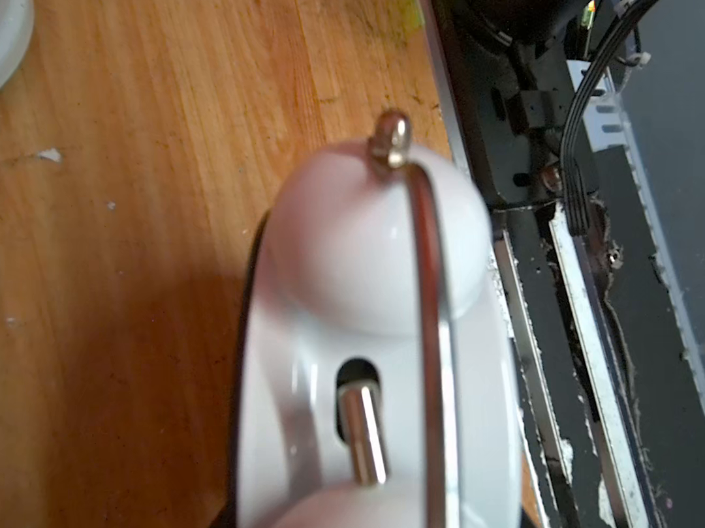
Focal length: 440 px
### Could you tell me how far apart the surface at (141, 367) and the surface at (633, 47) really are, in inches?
11.9 inches

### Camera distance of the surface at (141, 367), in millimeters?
134 millimeters

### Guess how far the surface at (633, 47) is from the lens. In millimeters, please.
257 millimeters

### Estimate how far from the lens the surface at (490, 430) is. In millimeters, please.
66 millimeters

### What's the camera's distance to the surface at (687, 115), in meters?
0.269 meters

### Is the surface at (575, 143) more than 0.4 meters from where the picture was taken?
no

